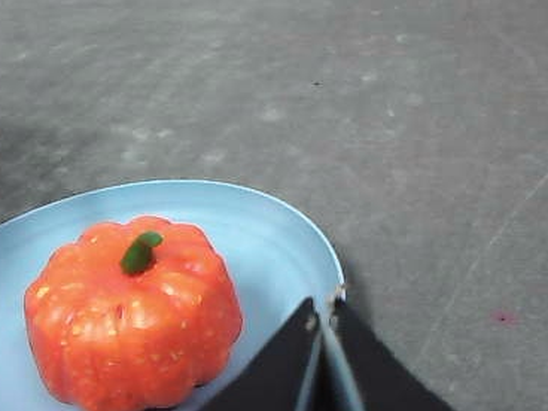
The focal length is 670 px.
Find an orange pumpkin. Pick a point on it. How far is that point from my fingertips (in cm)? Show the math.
Where the fingertips would meet: pixel (322, 315), depth ≈ 13.4 cm
Orange pumpkin: pixel (137, 328), depth ≈ 23.3 cm
Forward = object depth - fingertip depth = 23.3 - 13.4 = 9.9 cm
Right of the fingertips ≈ -6.4 cm
Down from the fingertips ≈ 2.4 cm
Distance = sqrt(forward^2 + right^2 + down^2) = sqrt(9.9^2 + (-6.4)^2 + 2.4^2) = 12.0 cm
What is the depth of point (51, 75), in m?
0.575
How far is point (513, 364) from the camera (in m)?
0.271
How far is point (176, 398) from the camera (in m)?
0.249
